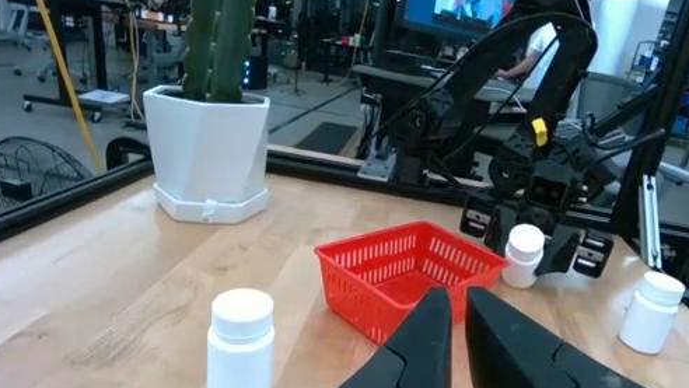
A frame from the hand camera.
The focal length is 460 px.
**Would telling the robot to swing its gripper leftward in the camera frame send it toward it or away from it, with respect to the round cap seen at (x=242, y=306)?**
toward it

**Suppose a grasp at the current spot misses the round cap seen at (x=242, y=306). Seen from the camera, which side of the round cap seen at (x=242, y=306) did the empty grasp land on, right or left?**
right

